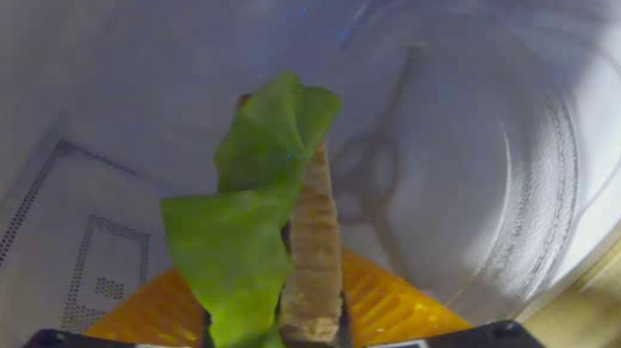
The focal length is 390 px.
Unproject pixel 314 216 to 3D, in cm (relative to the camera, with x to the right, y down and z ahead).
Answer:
(0.2, 1.6, 12.3)

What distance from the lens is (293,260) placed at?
0.365 ft

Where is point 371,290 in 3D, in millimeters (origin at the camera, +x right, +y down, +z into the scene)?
(19, 41, 112)

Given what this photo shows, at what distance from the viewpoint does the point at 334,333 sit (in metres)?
0.097

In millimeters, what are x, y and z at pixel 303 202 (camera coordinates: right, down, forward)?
(-2, 11, 125)

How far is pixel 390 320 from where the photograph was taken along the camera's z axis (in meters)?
0.098

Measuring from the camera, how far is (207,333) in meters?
0.094

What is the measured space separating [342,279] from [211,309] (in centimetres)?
3.8

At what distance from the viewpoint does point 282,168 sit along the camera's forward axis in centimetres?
12.2

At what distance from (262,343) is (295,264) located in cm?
2.9

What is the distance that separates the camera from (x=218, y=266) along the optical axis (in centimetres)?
10.1

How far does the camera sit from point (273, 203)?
4.46 inches

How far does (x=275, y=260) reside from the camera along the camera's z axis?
10.6cm

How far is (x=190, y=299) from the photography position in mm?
104
